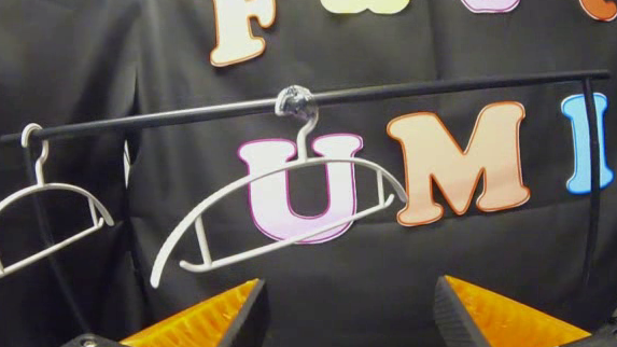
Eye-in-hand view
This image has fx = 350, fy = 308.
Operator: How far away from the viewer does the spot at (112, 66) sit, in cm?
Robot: 77.6cm.
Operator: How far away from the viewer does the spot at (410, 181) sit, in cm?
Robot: 74.9cm.
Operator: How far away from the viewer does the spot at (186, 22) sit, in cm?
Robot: 87.0cm.
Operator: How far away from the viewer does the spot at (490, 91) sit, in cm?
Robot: 70.2cm.
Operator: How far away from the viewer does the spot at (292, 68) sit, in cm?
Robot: 81.4cm.
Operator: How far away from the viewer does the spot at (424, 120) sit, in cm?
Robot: 73.1cm.
